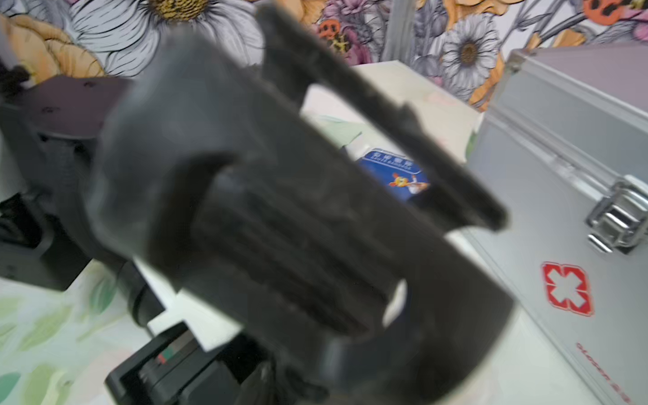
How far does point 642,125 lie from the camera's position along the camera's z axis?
0.162 m

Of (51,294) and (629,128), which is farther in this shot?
(51,294)

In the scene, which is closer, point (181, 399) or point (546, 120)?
point (181, 399)

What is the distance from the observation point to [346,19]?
63.4cm

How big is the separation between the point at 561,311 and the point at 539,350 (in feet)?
0.120

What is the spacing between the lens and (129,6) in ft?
1.580

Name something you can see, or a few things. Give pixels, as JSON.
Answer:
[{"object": "black plastic microphone clip", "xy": [298, 224]}]

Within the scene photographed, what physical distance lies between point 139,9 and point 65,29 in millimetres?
112

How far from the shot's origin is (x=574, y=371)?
225 millimetres

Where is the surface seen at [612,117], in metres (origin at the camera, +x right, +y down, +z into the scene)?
(0.167, -0.046, 0.173)

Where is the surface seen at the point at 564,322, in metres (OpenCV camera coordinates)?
(0.178, 0.083, 0.222)

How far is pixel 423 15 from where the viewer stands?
0.616 m

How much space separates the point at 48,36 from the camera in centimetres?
46.3

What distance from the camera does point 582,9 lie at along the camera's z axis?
0.378 meters

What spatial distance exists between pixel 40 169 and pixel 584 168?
31.4cm

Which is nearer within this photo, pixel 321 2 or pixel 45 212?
pixel 45 212

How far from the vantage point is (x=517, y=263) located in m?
0.251

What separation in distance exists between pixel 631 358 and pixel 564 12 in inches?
16.07
